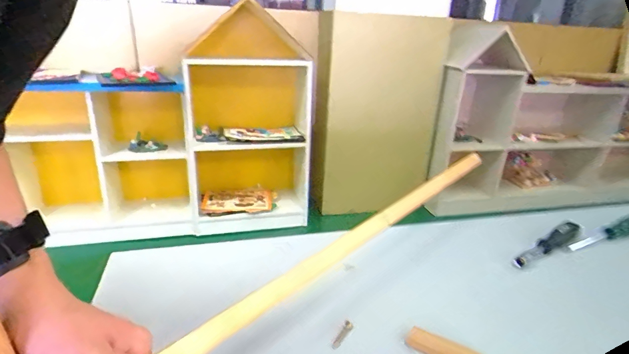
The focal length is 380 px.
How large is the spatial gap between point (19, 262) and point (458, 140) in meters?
2.641

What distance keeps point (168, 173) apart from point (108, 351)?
209.9 centimetres

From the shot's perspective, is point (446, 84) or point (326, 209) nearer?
point (446, 84)

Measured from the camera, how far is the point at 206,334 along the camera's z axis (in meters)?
0.308

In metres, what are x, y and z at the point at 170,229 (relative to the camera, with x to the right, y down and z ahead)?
(-0.802, 0.294, 2.126)

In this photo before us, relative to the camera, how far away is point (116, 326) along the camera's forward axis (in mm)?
289

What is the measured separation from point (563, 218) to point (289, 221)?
5.668 feet

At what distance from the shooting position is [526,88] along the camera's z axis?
230.9cm

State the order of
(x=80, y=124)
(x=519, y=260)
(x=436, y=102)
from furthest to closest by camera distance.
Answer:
(x=436, y=102) → (x=80, y=124) → (x=519, y=260)

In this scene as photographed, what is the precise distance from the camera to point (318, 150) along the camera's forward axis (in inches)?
88.76

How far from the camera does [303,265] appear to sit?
37.5 cm

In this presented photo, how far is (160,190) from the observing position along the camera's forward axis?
2252 mm

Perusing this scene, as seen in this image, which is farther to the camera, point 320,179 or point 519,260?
point 320,179

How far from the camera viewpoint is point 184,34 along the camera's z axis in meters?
2.264

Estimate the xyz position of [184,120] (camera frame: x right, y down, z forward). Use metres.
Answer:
(-0.683, -0.297, 2.016)

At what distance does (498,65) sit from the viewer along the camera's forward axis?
2.393 m

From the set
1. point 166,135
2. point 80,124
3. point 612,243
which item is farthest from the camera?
point 166,135

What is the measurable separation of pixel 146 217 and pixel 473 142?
206.5 cm

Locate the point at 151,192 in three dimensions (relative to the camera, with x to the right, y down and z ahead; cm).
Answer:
(-96.5, 9.3, 226.5)

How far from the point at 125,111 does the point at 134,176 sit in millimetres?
394

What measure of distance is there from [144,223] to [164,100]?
710 mm

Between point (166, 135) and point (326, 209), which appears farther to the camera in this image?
point (326, 209)

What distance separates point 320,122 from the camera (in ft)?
7.324
